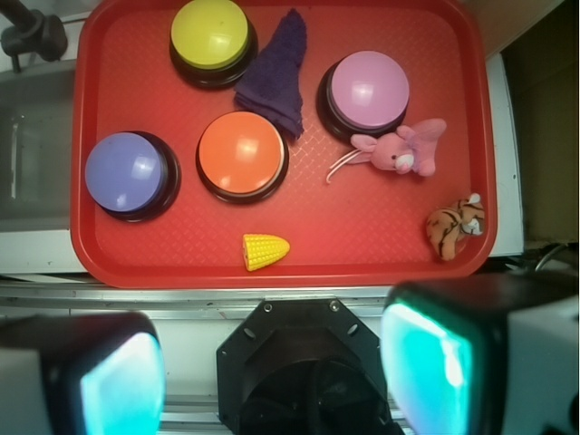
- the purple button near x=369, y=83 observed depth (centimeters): 25.6
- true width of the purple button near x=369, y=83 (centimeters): 7.0
